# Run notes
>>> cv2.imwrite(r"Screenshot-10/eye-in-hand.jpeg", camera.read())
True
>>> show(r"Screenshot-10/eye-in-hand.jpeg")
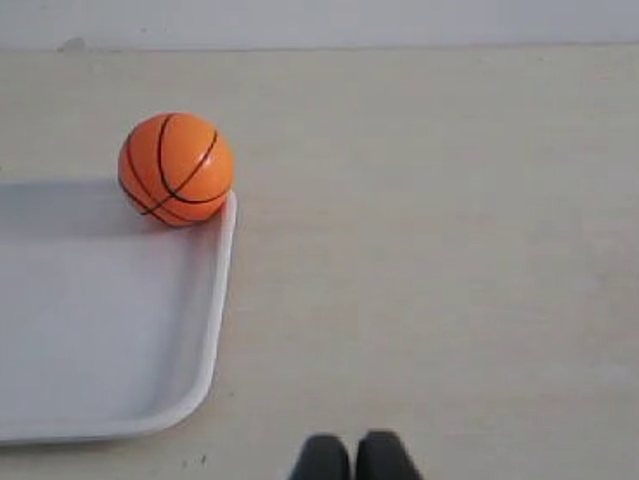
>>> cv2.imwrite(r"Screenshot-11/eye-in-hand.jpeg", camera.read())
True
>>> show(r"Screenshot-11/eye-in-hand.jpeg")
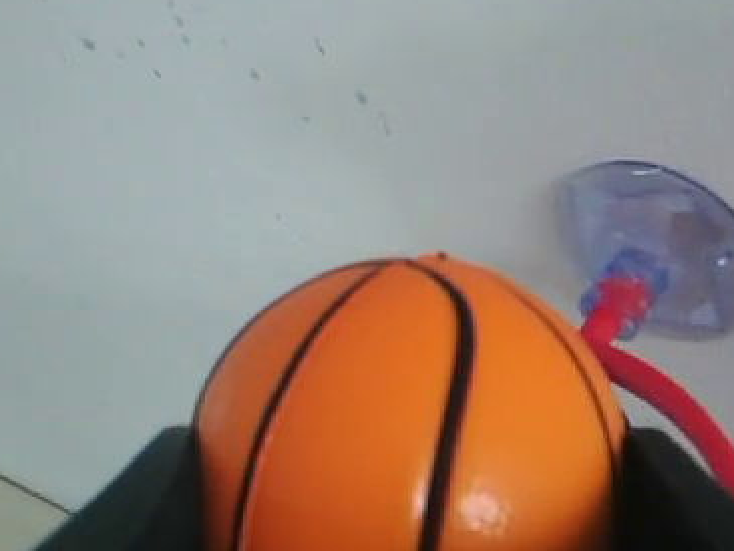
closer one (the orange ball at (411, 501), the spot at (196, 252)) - The orange ball at (411, 501).
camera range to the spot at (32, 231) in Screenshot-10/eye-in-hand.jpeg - 47.3cm.
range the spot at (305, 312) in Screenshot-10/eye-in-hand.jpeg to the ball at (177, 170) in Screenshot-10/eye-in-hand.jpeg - 9.7cm.
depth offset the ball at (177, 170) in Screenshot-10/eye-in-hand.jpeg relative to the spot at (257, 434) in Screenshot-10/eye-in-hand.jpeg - 8.4cm.
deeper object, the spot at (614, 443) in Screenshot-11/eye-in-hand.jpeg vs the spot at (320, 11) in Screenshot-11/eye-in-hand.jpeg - The spot at (320, 11) in Screenshot-11/eye-in-hand.jpeg.
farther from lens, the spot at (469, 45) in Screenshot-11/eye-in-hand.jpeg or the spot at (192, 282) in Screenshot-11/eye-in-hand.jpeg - The spot at (192, 282) in Screenshot-11/eye-in-hand.jpeg.
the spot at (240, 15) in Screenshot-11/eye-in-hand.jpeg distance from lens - 20.8cm.
